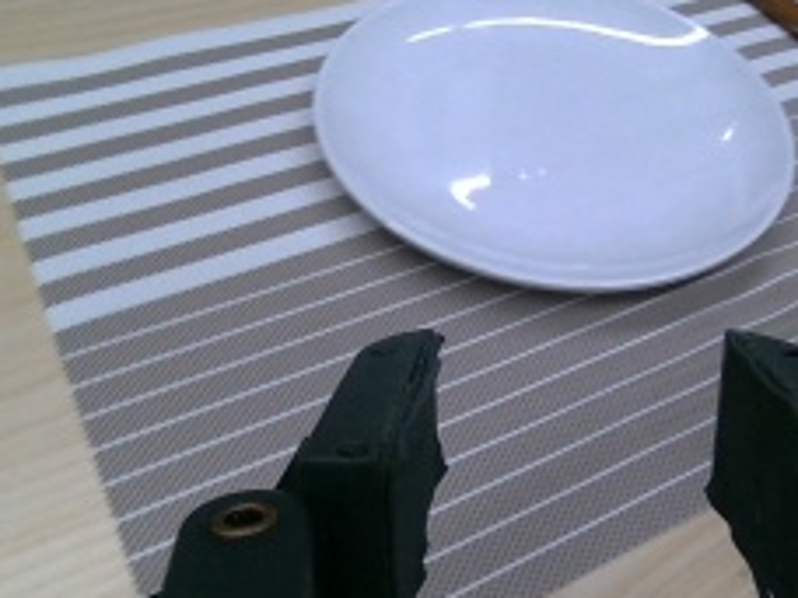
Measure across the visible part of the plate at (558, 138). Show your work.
True size ≈ 19.6 cm
Edge pixels: (315, 87), (789, 181)
Size in the image = sqrt((789 - 315)^2 + (181 - 87)^2) = 483 px
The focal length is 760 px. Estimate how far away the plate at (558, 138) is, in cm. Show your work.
Distance from the camera = focal length * true size / size in the image = 760 * 19.6 / 483 = 30.8 cm
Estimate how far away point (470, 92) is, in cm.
33.6
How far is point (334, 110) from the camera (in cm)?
30.3
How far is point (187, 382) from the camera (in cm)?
24.3
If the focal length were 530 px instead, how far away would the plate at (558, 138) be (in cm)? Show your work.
Distance from the camera = focal length * true size / size in the image = 530 * 19.6 / 483 = 21.5 cm
